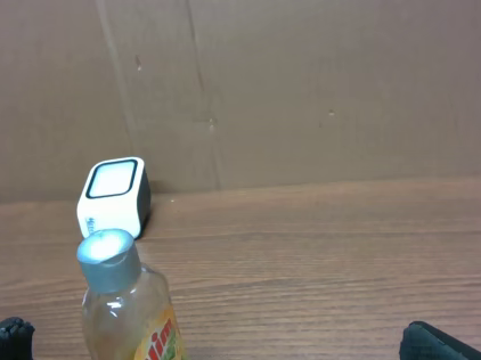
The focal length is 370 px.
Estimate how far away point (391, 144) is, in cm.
57.0
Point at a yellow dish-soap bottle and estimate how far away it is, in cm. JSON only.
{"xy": [132, 337], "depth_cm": 21.3}
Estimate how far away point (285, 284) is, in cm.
40.0
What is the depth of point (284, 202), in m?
0.578
